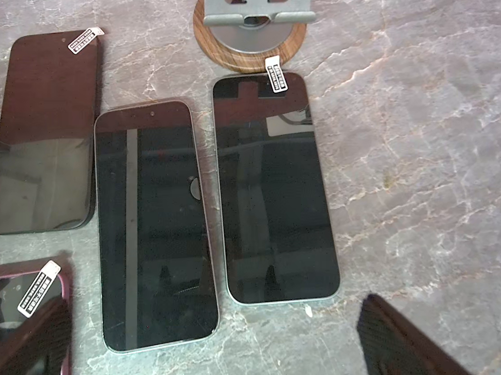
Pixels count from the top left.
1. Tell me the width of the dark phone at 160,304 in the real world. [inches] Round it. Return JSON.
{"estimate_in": 3}
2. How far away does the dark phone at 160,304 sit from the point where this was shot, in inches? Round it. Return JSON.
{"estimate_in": 7}
